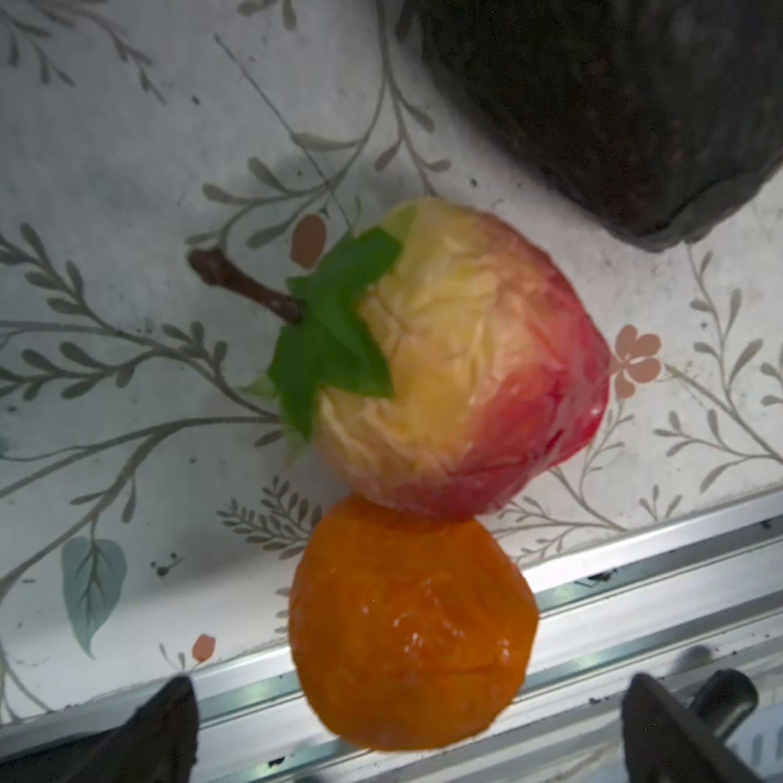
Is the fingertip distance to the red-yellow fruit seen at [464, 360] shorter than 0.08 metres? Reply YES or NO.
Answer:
YES.
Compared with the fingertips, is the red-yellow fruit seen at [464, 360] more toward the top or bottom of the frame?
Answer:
Top.
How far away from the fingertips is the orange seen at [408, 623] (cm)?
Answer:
1.7 centimetres.
